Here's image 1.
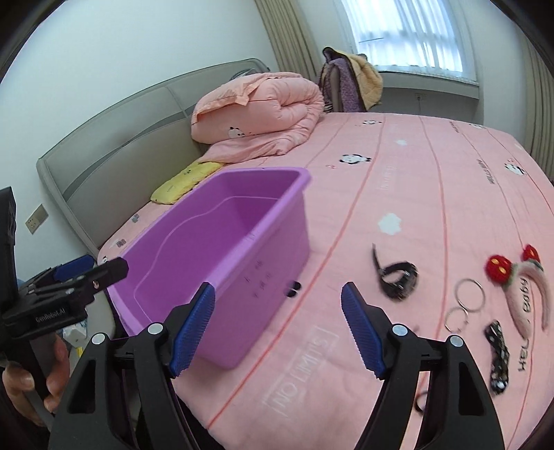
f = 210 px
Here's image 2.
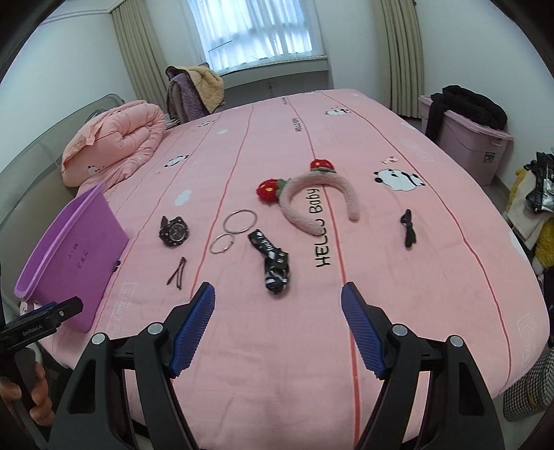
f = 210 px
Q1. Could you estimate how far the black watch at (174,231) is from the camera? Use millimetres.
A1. 419

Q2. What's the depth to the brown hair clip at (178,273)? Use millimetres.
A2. 371

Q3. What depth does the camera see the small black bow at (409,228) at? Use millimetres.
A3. 302

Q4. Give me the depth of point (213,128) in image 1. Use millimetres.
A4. 1021

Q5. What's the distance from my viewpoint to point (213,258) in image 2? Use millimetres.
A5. 382

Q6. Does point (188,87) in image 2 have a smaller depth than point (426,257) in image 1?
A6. No.

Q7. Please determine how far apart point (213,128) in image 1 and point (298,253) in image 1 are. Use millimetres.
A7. 966

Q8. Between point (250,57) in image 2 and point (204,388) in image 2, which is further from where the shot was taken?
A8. point (250,57) in image 2

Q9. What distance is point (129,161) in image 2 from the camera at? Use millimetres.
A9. 932

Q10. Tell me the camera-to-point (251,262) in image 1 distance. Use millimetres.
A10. 266

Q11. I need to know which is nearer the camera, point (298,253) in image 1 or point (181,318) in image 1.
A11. point (181,318) in image 1

